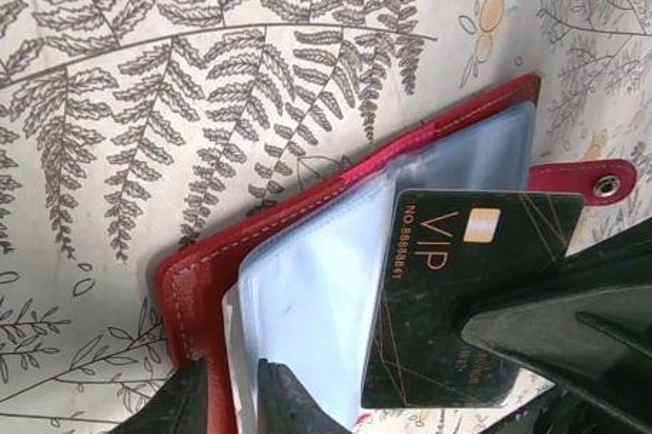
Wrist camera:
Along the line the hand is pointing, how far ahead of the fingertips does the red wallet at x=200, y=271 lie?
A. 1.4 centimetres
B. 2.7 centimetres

A. 1.4 centimetres

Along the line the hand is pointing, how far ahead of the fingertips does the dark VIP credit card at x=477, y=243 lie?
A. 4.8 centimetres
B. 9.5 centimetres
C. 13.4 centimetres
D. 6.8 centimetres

A. 4.8 centimetres

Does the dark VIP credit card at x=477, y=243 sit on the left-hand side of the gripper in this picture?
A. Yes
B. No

B. No

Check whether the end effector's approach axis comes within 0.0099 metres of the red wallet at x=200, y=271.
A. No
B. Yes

A. No

